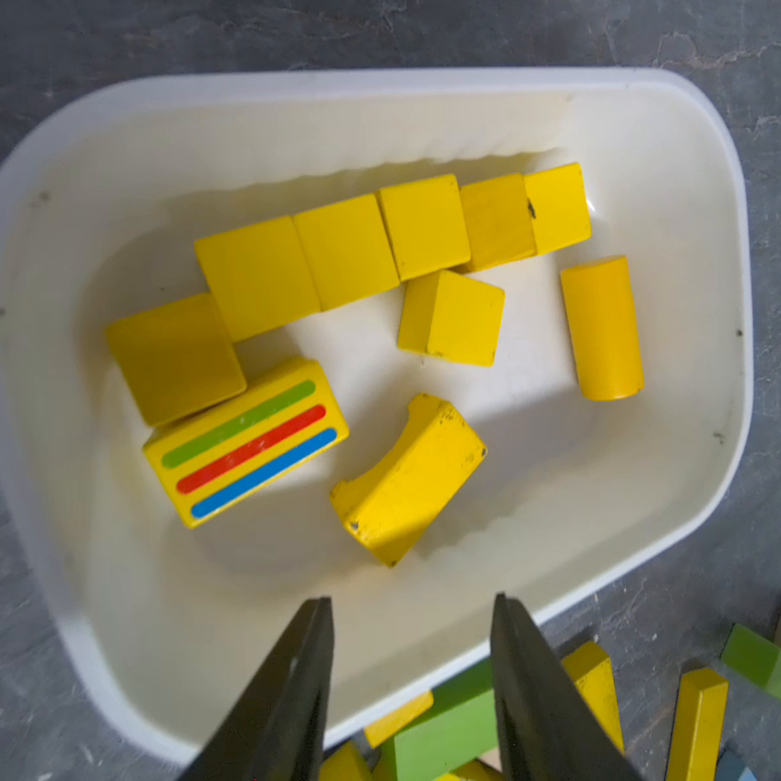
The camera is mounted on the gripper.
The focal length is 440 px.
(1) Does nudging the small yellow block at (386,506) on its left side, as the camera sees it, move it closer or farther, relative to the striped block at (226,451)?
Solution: Farther.
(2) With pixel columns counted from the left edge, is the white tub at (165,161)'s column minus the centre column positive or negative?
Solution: Negative.
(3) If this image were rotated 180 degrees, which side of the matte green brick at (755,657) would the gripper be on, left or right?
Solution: Right.
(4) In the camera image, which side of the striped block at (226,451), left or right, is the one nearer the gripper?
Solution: Right.
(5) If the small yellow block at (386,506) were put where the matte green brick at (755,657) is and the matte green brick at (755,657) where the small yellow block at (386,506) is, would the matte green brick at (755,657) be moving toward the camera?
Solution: Yes.
